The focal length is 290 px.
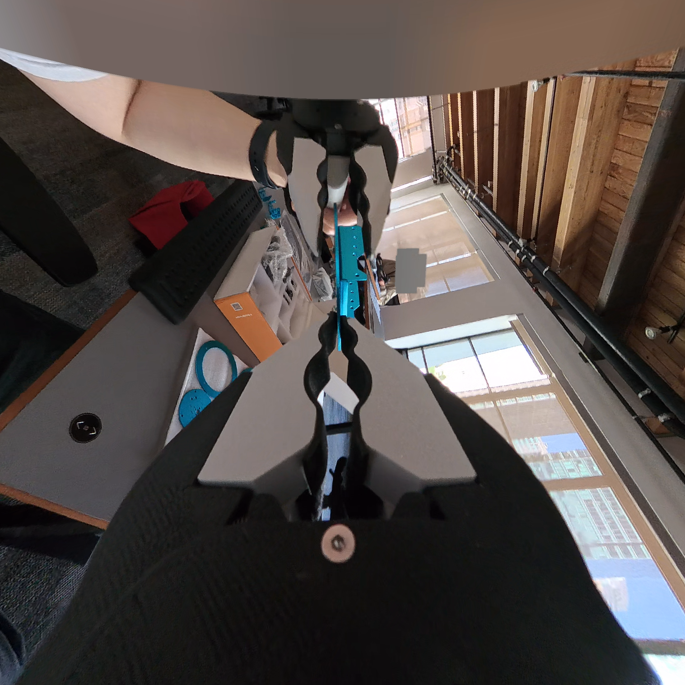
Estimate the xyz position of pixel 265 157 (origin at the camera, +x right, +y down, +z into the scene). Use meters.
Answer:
(-0.083, -0.199, 0.310)

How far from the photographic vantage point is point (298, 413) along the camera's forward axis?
8.1 cm

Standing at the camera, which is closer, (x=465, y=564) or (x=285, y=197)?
(x=465, y=564)

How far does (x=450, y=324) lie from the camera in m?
4.91

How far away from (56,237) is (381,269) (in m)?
4.22

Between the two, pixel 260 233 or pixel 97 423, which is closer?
pixel 97 423

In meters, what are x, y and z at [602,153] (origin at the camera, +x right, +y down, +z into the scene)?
(2.701, -1.974, 3.014)

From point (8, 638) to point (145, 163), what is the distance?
1.82 meters

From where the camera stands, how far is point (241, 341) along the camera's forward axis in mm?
704

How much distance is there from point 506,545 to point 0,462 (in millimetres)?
427

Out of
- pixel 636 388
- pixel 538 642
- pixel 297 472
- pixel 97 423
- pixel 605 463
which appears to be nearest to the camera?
pixel 538 642

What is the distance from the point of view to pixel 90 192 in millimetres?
1194

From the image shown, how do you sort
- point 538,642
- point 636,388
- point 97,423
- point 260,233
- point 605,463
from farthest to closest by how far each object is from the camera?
1. point 605,463
2. point 636,388
3. point 260,233
4. point 97,423
5. point 538,642

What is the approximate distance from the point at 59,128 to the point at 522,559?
1.78 meters

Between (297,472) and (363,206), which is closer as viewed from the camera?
(297,472)

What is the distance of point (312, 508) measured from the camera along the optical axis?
727 mm

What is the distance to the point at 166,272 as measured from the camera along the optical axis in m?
0.49

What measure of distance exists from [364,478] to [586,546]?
4.04 m

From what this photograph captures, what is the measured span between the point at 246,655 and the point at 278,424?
1.71 inches

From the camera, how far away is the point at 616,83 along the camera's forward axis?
8.673 feet

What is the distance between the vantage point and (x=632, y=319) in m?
3.19

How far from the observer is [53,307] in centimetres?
99.8

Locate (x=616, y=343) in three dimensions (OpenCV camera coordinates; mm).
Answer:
(2727, 6, 2885)
